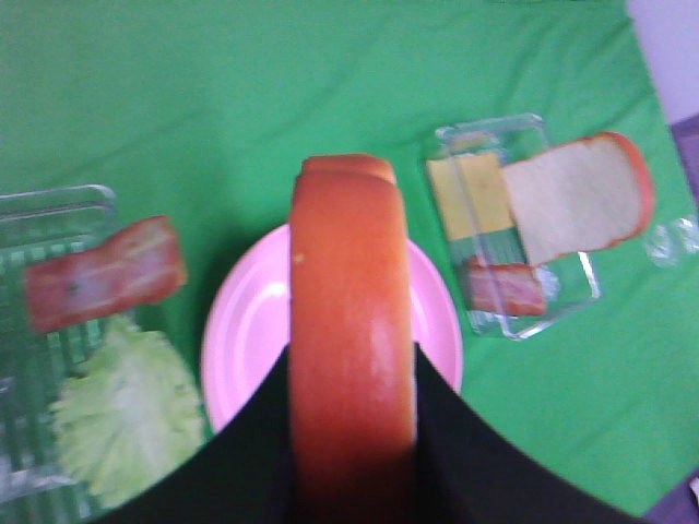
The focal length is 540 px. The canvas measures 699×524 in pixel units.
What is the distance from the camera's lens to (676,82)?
780mm

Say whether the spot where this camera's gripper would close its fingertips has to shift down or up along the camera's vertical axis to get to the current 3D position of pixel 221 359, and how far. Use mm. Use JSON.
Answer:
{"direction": "down", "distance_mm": 49}

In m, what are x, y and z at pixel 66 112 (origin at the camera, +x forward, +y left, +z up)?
(0.362, 0.187, 0.083)

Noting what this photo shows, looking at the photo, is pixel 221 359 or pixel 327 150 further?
pixel 327 150

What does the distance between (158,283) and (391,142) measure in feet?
0.915

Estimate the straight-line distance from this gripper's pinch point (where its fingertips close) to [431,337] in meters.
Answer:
0.339

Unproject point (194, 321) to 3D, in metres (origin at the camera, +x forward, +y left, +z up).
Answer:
(0.369, 0.104, -0.057)

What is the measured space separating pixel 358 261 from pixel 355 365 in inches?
0.58

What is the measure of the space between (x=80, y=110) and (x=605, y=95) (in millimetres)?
619

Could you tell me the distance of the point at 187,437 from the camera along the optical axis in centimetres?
27.2

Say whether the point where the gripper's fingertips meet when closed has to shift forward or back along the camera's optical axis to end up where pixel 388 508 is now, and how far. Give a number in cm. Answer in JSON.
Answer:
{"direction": "back", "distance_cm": 4.5}

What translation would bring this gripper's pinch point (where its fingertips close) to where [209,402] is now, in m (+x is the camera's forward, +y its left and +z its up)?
(0.211, 0.085, -0.069)

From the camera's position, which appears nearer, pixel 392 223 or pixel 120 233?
pixel 392 223

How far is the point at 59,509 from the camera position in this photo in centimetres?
30.4

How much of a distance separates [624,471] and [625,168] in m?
0.315

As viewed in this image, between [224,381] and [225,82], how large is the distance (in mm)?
230

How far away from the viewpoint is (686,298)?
2.229ft

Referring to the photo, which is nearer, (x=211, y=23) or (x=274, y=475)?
(x=274, y=475)

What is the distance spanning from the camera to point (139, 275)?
0.958ft

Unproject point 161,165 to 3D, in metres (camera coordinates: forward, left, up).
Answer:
(0.385, 0.132, 0.052)

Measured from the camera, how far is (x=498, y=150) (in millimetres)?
564

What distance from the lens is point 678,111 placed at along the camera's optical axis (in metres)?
0.783

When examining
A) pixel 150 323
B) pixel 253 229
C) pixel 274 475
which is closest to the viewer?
pixel 274 475

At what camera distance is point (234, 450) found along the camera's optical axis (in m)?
0.076

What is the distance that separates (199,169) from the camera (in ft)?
1.307

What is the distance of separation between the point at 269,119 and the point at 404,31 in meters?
0.194

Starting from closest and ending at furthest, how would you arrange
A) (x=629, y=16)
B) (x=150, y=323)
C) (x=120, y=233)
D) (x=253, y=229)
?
(x=120, y=233) < (x=150, y=323) < (x=253, y=229) < (x=629, y=16)
